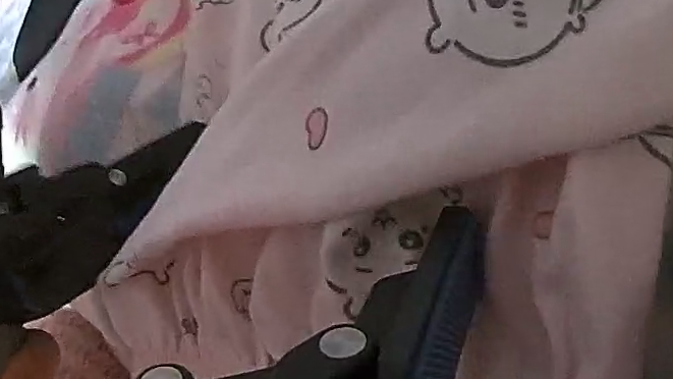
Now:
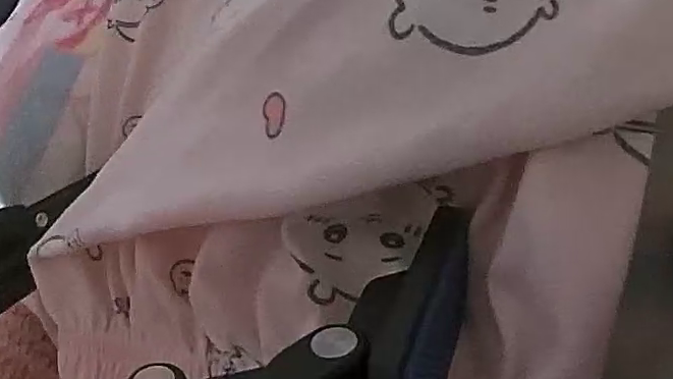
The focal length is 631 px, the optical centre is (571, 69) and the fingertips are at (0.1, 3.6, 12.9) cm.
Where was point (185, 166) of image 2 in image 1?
[235, 179]
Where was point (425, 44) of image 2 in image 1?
[459, 58]
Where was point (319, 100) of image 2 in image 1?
[359, 113]
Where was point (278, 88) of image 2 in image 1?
[321, 103]
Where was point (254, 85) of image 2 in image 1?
[298, 101]
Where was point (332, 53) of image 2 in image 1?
[372, 69]
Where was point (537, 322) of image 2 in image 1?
[582, 322]
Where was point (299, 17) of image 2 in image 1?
[341, 36]
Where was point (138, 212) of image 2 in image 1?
[186, 225]
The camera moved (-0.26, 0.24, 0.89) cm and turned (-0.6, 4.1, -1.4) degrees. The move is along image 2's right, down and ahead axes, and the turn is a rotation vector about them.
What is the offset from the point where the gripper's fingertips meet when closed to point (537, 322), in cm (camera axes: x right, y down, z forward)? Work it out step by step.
Match in image 1: (582, 322)
Lens distortion: too large to triangulate
Depth by eye ~ 9.6 cm
Right of the camera ~ -0.5 cm
Down from the camera ~ 4.1 cm
From the fingertips = (right, down, depth) - fingertips = (-0.5, 4.1, 9.6) - (0.1, 3.6, 12.9) = (-0.6, 0.5, -3.3) cm
Between the fingers? maybe
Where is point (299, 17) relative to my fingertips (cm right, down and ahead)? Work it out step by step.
Match in image 1: (341, 36)
Lens distortion: too large to triangulate
Depth by eye ~ 11.8 cm
Right of the camera ~ -5.5 cm
Down from the camera ~ -1.0 cm
From the fingertips = (right, down, depth) - fingertips = (-5.5, -1.0, 11.8) - (0.1, 3.6, 12.9) = (-5.6, -4.6, -1.1) cm
Between the fingers? no
